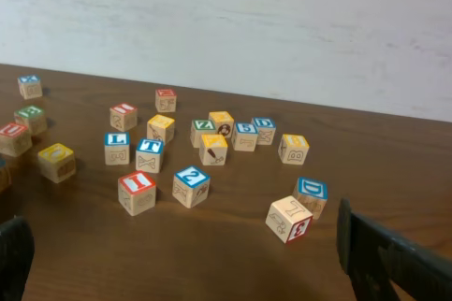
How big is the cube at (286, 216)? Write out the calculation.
True size ≈ 4.4 cm
Edge pixels: (273, 203), (304, 234)
Size in pixels = sqrt((304 - 273)^2 + (234 - 203)^2) = 44 px
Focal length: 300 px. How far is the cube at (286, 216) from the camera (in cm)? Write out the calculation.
Depth = focal length * true size / size in pixels = 300 * 4.4 / 44 = 30.0 cm
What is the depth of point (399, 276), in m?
0.072
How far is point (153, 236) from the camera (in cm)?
29.9
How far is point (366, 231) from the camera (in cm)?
8.5
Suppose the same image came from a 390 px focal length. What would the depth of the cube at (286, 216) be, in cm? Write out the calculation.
Depth = focal length * true size / size in pixels = 390 * 4.4 / 44 = 39.0 cm
